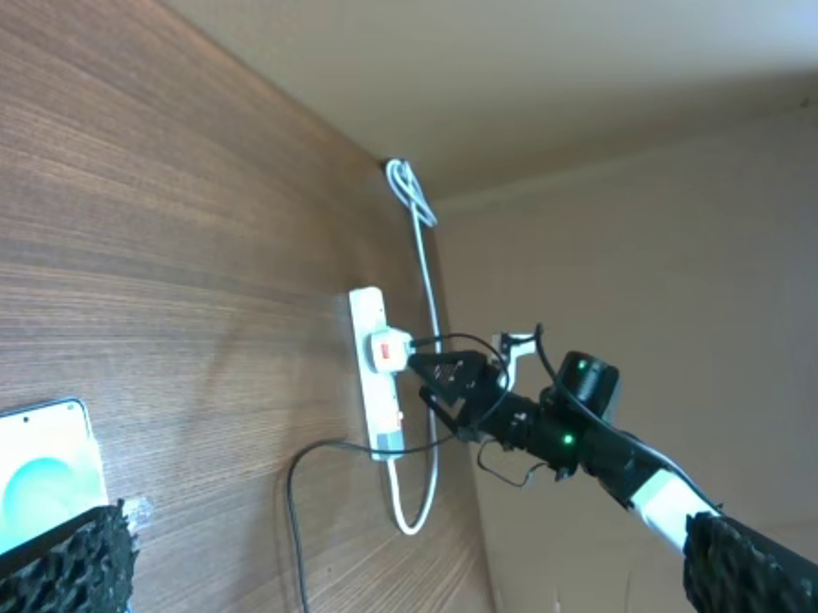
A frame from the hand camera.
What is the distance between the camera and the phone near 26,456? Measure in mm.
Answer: 294 millimetres.
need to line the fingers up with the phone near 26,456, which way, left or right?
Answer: That's left.
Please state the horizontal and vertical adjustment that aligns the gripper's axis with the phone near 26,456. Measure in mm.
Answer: You'd move 196 millimetres left and 113 millimetres down.
